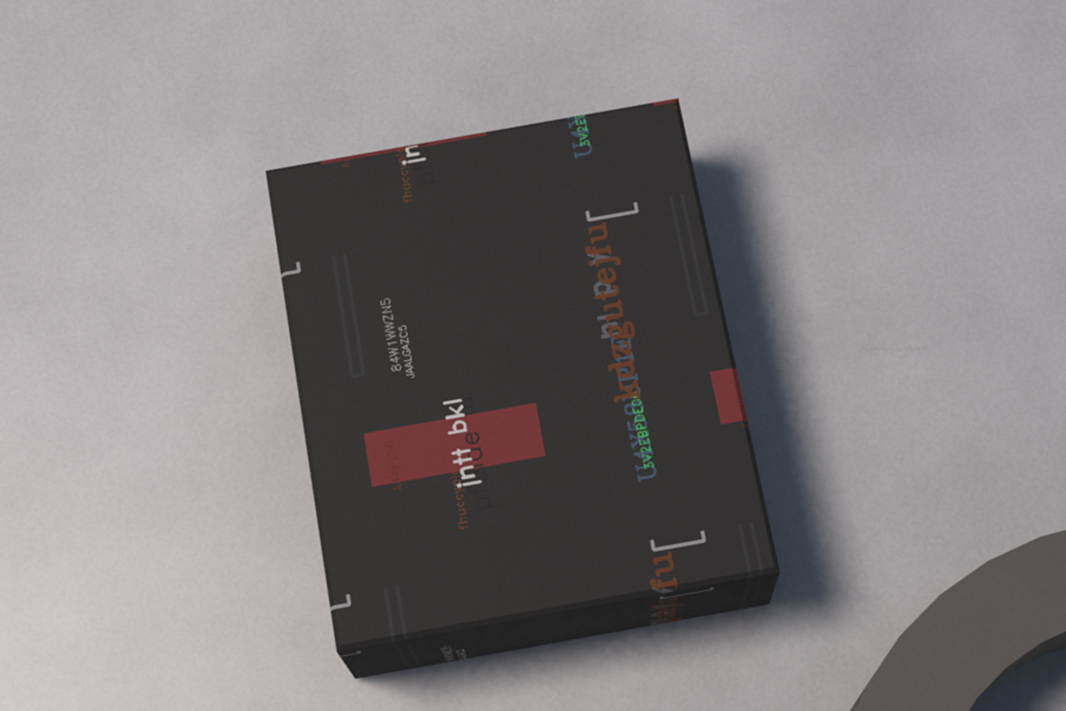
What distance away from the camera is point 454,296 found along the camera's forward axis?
0.353m

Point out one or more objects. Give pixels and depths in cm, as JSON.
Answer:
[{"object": "box", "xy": [518, 390], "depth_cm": 34.7}]

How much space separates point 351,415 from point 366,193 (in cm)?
3.8

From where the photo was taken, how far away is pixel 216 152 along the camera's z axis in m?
0.391

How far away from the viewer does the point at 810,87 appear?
0.391 m

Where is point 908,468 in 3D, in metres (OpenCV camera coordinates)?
(0.063, 0.019, 0.369)

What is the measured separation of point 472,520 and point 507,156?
62mm

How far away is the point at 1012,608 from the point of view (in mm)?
336

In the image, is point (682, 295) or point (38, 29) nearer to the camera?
point (682, 295)

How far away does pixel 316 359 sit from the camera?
13.79 inches

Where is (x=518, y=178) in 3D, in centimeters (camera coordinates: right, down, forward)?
(-0.2, -2.9, 35.9)

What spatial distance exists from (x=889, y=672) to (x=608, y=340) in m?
0.068

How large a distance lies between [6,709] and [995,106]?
0.655ft

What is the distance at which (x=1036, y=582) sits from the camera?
13.29 inches

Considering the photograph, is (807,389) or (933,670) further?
(807,389)

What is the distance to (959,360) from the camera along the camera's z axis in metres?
0.374

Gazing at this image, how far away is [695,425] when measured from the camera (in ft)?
1.130
